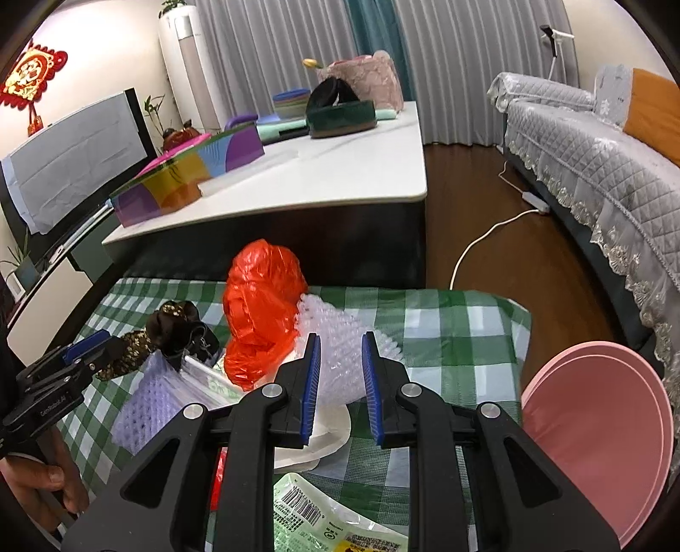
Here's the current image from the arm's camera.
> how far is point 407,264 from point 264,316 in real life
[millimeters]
131 mm
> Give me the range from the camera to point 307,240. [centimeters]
23.5 cm
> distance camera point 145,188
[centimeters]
28.9 cm
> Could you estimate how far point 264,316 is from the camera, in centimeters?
16.6 cm
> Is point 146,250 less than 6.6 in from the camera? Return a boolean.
false
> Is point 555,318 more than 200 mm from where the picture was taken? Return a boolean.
true
